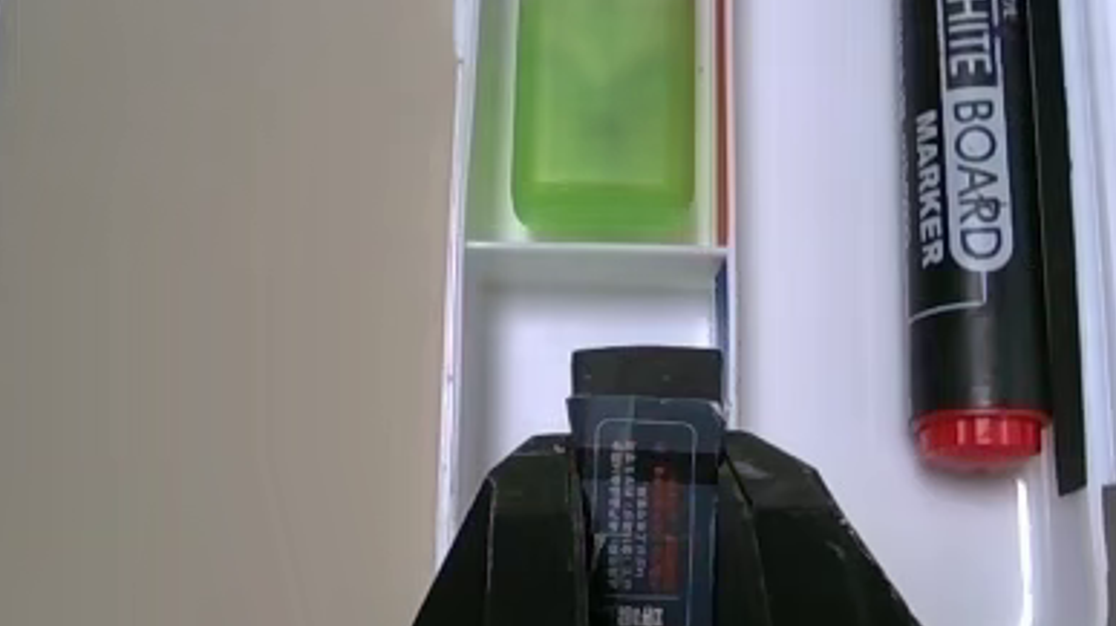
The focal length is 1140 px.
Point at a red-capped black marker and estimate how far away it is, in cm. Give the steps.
Position in the image: (967, 108)
Endpoints: (899, 95), (1032, 90)
Size in pixels = sqrt((1032 - 899)**2 + (95 - 90)**2) = 133 px
Physical size ~ 1.8 cm
Depth = focal length * physical size / size in pixels = 1140 * 1.8 / 133 = 15.4 cm
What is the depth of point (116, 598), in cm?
15.7
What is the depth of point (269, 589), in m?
0.157
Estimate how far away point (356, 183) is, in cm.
16.8
